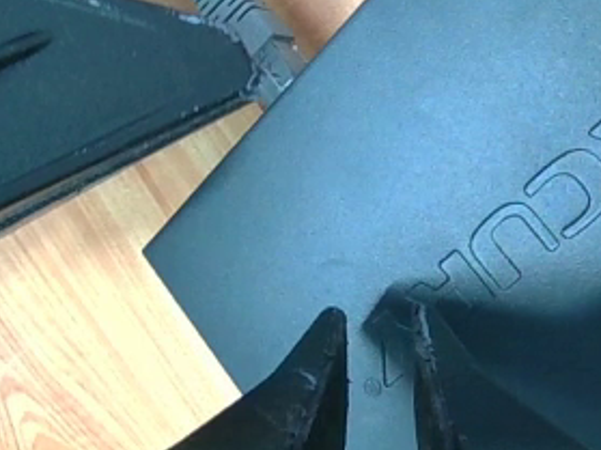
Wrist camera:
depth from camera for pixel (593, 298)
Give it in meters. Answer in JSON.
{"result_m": 0.132}

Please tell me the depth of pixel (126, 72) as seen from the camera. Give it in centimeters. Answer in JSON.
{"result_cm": 14.7}

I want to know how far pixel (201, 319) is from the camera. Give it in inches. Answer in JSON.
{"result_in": 6.9}

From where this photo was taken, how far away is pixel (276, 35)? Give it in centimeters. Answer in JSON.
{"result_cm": 17.0}

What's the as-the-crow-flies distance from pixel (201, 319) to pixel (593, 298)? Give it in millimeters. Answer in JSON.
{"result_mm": 81}

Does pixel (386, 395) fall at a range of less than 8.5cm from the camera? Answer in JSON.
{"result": false}

